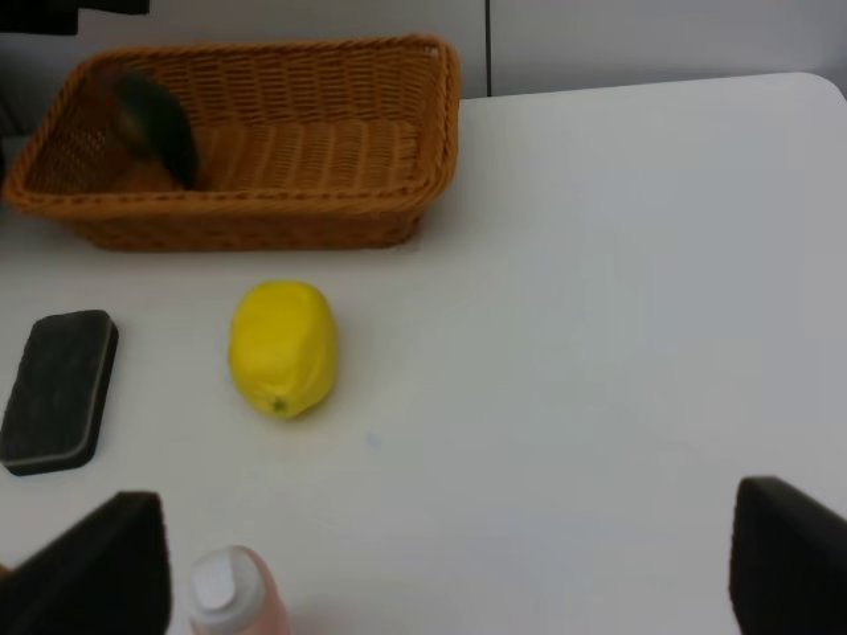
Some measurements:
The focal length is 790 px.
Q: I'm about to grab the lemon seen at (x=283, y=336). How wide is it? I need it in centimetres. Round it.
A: 6 centimetres
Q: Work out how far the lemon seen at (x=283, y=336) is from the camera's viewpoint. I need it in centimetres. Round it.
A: 43 centimetres
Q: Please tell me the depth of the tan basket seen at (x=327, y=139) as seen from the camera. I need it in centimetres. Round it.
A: 62 centimetres
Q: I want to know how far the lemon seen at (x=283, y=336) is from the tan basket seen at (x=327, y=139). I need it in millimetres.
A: 248 millimetres
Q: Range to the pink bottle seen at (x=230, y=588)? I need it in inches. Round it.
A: 11 inches
